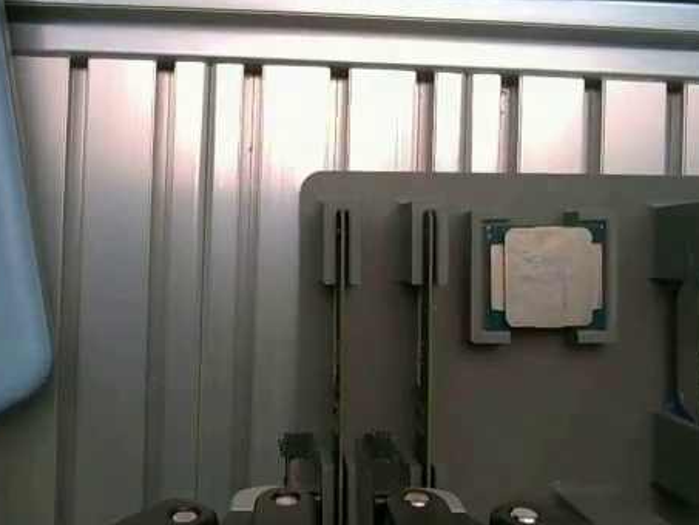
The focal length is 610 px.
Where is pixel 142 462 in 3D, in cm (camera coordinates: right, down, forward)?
(-9.3, 9.0, 26.9)

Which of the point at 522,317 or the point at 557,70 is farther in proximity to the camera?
the point at 557,70

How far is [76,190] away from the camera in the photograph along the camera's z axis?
0.267 metres

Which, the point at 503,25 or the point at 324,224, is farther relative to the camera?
the point at 503,25

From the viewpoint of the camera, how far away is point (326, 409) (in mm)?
273

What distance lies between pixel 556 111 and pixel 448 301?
0.103 meters

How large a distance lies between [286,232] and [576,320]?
132 mm

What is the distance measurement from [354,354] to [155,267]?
0.098 m

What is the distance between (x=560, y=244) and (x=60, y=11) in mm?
247

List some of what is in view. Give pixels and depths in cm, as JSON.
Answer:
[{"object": "grey holder", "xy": [533, 403], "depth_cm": 28.1}, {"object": "processor", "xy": [553, 275], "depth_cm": 26.8}, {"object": "ram", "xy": [340, 334], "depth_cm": 26.8}]

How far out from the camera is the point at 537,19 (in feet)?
0.945

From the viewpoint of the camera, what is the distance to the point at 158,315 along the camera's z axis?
0.887 feet

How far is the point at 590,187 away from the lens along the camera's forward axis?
0.936 ft

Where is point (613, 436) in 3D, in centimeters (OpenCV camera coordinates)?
(11.9, 7.9, 28.6)

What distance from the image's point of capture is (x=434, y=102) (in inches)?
11.22

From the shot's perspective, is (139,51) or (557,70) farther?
(557,70)

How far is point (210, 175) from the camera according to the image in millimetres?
273

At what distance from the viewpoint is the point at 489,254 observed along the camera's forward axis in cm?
26.8
